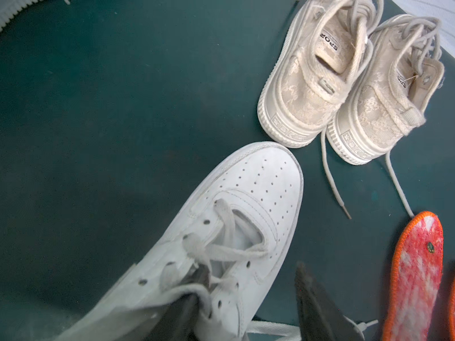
Does pointing the jaws straight at the white shoe seen at (x=326, y=52) require an upward or a downward shift in the gripper camera image? Up.
How far in front of the end effector tip, along its axis, is the orange-edged insole seen at (x=417, y=261)? No need to be exact. Spell it out. Eleven centimetres.
How far forward until the jaws are level with the white shoe seen at (x=326, y=52)? No need to be exact. Spell it out. Sixteen centimetres.
